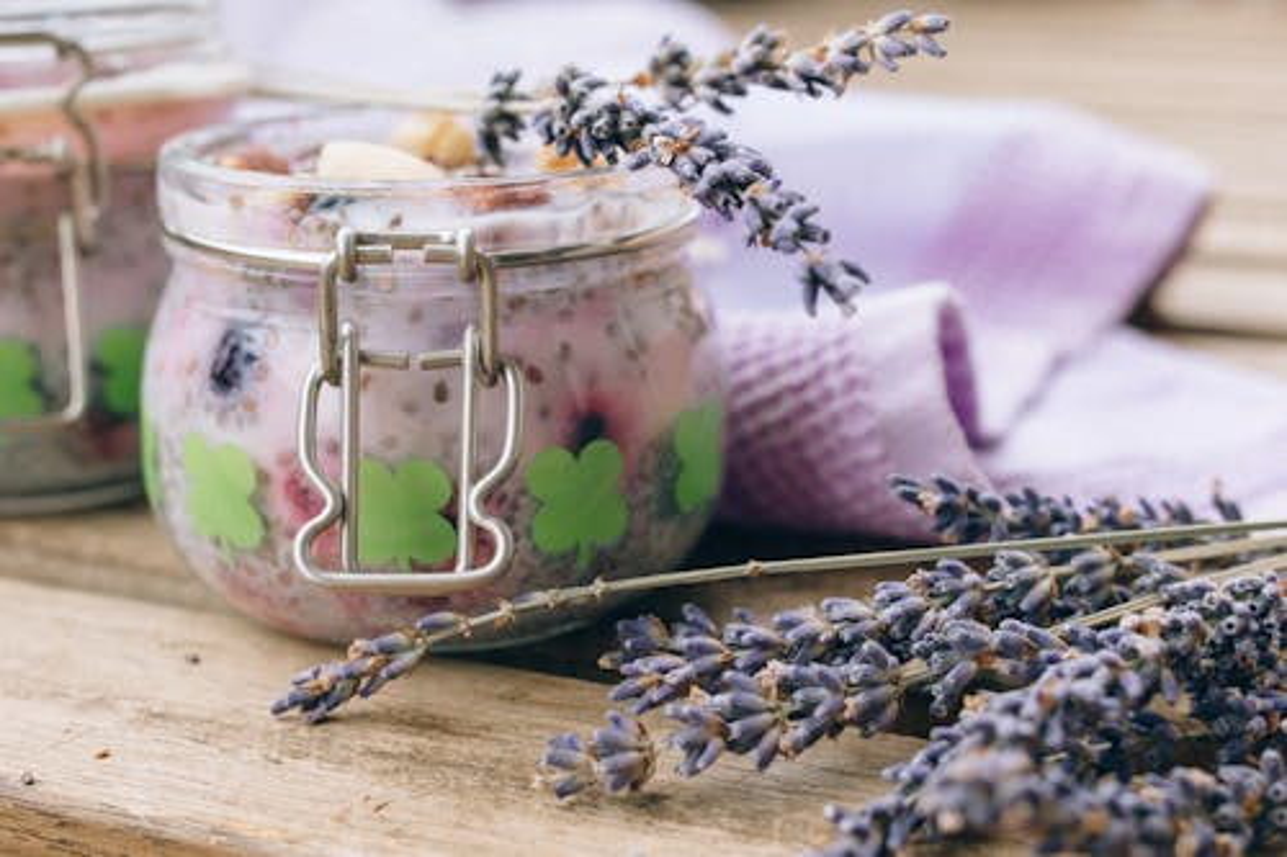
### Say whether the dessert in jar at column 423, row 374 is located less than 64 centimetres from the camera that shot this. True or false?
true

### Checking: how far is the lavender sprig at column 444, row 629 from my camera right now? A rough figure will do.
Approximately 38 centimetres.

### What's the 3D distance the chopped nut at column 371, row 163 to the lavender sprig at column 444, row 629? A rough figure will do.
Close to 7 centimetres.

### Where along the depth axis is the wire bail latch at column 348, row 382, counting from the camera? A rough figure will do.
Estimated at 38 centimetres.

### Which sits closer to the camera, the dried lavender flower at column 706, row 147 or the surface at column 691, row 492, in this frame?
It looks like the dried lavender flower at column 706, row 147 is nearer.

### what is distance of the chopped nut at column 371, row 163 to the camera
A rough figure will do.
Roughly 41 centimetres.

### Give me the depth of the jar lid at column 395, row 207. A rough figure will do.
It's 40 centimetres away.

